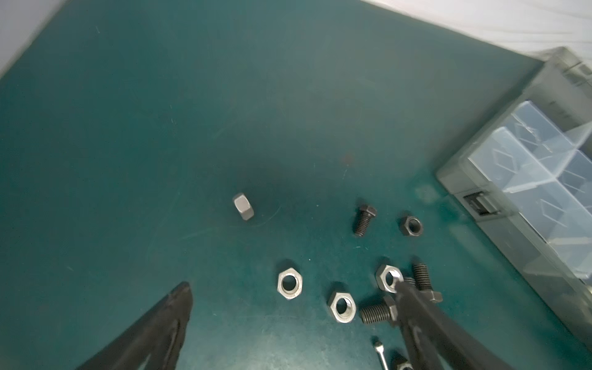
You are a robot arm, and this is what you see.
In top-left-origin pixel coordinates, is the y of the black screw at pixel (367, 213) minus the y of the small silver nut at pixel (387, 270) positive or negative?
negative

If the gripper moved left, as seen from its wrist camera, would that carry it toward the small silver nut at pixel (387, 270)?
no

